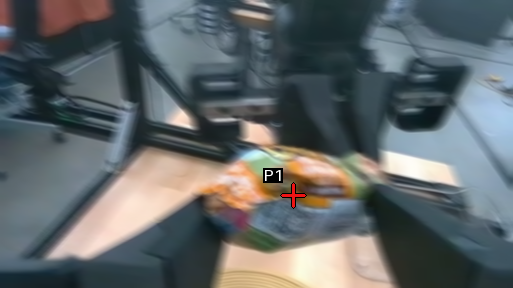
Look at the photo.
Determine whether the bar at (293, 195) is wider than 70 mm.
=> No.
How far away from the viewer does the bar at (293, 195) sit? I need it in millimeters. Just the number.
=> 97
